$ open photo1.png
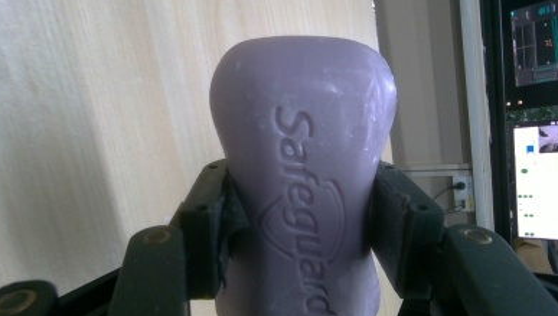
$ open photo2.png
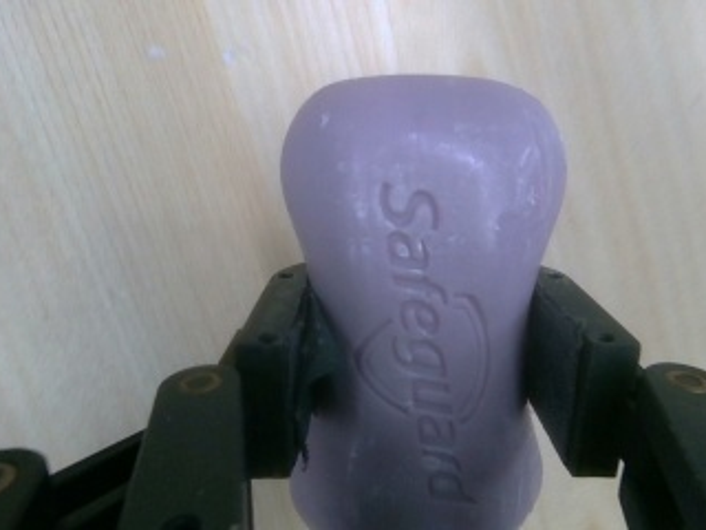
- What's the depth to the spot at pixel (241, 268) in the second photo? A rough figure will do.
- Close to 14 cm.
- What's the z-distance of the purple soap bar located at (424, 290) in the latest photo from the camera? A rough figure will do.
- Depth: 7 cm.
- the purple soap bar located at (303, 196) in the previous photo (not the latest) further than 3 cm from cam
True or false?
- True
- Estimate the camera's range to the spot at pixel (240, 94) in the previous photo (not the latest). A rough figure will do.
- 7 cm from the camera.
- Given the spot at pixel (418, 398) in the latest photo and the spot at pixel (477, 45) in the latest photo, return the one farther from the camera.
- Looks like the spot at pixel (477, 45) in the latest photo.
